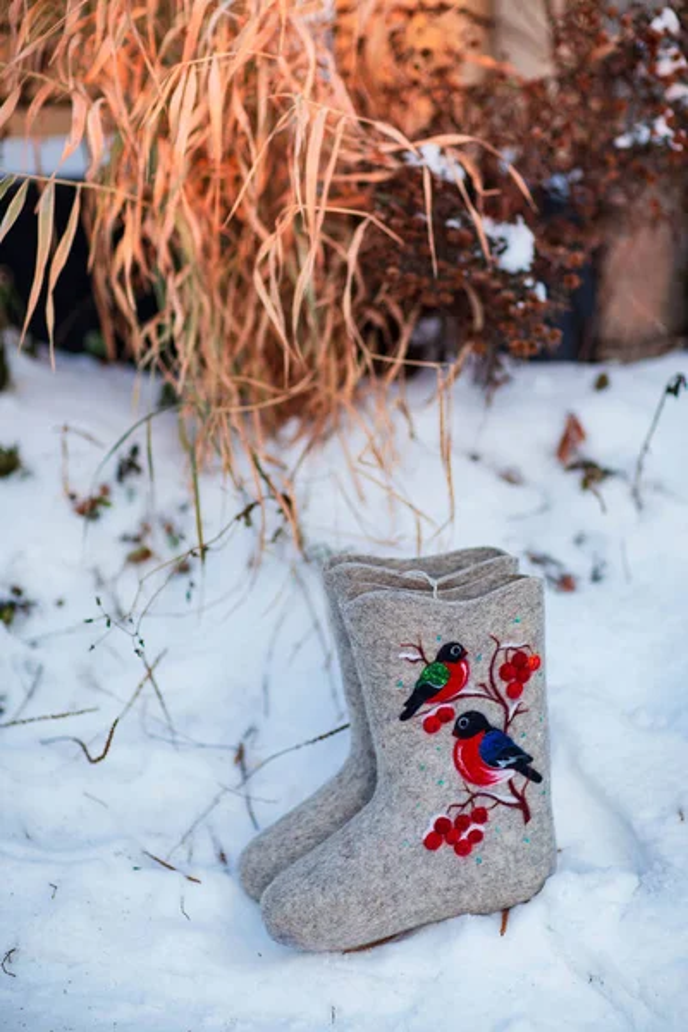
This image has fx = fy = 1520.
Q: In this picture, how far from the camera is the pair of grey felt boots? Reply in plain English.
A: About 115.3 cm from the camera.
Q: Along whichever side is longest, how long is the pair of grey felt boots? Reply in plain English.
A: Around 32.0 cm, longest side.
